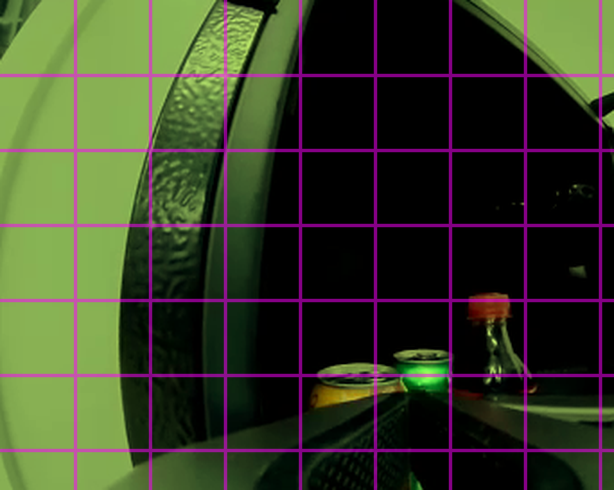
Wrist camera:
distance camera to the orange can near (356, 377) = 158 mm.
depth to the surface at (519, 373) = 118 mm.
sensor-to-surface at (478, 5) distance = 122 mm.
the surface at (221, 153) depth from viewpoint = 73 mm.
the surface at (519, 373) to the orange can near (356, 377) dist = 103 mm.
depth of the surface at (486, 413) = 65 mm.
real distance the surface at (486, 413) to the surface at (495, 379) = 83 mm.
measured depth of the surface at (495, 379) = 123 mm.
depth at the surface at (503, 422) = 55 mm.
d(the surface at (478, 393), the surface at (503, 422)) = 93 mm.
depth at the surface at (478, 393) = 127 mm.
